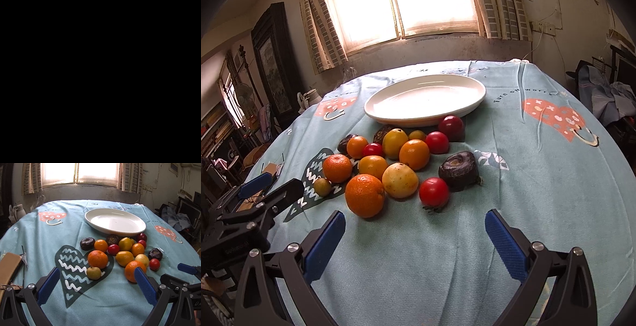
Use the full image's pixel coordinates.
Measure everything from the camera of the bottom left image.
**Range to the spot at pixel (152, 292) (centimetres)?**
Its depth is about 6.6 centimetres.

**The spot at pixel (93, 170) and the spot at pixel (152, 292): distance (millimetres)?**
roughly 1285 millimetres

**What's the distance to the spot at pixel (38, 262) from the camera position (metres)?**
Close to 0.177 metres.

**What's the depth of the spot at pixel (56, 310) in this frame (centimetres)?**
About 11.1 centimetres.

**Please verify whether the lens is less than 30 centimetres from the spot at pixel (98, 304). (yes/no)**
yes

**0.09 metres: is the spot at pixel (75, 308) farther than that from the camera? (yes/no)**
yes

